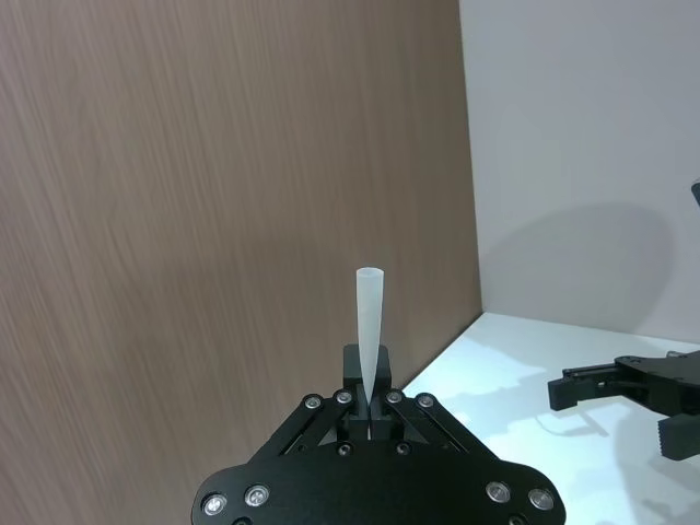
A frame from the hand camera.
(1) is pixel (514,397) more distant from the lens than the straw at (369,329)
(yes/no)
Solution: yes
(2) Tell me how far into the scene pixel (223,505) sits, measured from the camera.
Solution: ~5 in
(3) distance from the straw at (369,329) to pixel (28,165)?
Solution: ~12 in
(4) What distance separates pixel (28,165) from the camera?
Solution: ~12 in
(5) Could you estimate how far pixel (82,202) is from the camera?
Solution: ~13 in
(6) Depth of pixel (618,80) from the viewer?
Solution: ~25 in
